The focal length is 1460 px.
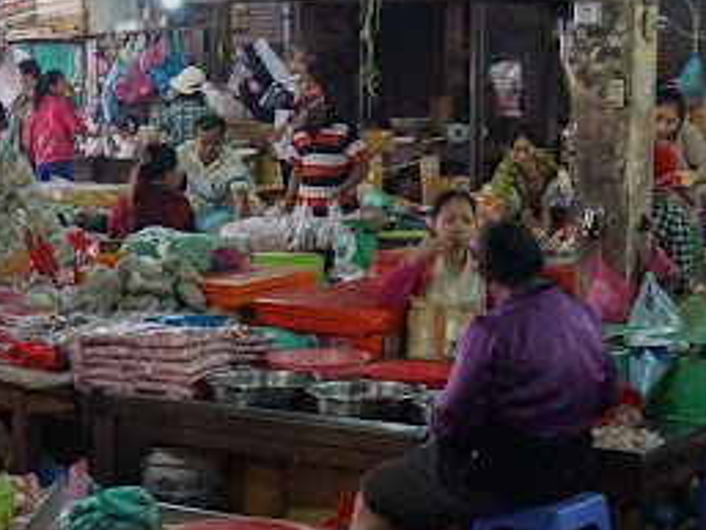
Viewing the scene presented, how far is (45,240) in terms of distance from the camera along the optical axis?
312 inches

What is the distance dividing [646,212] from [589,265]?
1.53 feet

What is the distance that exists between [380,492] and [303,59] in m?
8.97

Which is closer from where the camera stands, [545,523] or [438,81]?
[545,523]

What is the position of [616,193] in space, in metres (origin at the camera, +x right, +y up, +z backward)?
(1.56, 0.43, -8.72)

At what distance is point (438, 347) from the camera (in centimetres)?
710

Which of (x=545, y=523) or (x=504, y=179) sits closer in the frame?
(x=545, y=523)

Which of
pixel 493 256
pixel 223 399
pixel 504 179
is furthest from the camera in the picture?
pixel 504 179

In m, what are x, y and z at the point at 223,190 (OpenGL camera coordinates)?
(-0.96, 0.55, -10.85)

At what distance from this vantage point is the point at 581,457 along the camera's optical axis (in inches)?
216

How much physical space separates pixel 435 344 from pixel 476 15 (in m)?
9.54

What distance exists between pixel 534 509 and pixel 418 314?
1895 mm

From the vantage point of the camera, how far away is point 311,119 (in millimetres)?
11404

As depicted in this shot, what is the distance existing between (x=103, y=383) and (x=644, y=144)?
12.3ft

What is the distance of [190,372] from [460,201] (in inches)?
58.3

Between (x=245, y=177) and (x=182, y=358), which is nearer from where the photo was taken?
(x=182, y=358)

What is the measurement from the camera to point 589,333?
5.44m

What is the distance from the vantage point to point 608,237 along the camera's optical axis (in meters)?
8.80

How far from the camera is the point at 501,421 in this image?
5303 mm

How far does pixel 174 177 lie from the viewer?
9712 mm

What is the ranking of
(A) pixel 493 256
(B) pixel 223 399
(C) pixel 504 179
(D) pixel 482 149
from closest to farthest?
(A) pixel 493 256 < (B) pixel 223 399 < (C) pixel 504 179 < (D) pixel 482 149

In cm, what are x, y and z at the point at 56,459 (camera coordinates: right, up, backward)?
(-146, -96, -718)

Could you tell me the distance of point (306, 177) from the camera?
439 inches
